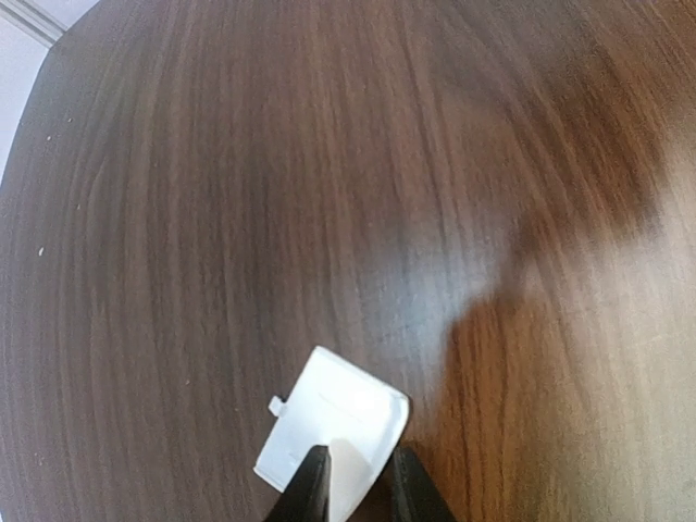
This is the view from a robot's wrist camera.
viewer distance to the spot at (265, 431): 11.0 cm
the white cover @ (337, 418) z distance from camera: 10.2 cm
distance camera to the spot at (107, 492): 12.8 cm
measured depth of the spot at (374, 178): 11.4 cm
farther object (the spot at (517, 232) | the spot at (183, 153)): the spot at (183, 153)
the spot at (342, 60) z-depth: 12.9 cm
